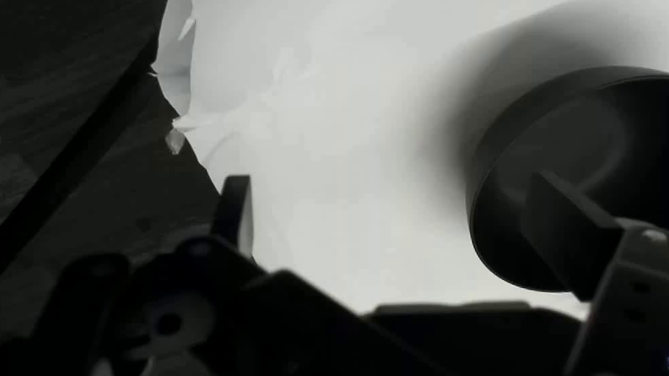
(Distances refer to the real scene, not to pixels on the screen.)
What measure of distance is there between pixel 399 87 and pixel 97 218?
1.174 m

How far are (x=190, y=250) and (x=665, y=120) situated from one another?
0.342 meters

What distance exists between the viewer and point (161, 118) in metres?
1.161

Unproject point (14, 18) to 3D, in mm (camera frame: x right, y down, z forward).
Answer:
(-677, -359, 1023)

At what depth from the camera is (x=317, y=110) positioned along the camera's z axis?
319 millimetres

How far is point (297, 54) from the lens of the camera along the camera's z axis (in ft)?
0.975

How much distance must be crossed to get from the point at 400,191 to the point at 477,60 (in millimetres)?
104

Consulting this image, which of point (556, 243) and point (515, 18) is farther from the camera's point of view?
point (515, 18)

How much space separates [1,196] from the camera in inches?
47.91

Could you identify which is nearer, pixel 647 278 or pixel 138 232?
pixel 647 278

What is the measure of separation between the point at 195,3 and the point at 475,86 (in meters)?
0.184

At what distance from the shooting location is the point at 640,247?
0.110 metres

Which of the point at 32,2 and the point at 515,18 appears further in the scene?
the point at 32,2

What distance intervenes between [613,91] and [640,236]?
10.49 inches

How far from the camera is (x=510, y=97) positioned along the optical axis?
0.339 m

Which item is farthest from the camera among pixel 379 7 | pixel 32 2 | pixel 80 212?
pixel 80 212

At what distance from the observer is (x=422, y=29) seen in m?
0.305

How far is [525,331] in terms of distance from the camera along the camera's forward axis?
88mm

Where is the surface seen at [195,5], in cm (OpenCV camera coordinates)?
(-8.1, -10.6, 28.4)

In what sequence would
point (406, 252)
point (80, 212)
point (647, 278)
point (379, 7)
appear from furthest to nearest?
point (80, 212)
point (406, 252)
point (379, 7)
point (647, 278)

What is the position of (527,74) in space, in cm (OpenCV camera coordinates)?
(12.8, -7.5, 33.2)

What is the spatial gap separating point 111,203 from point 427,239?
1.087m

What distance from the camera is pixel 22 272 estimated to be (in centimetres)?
134.5
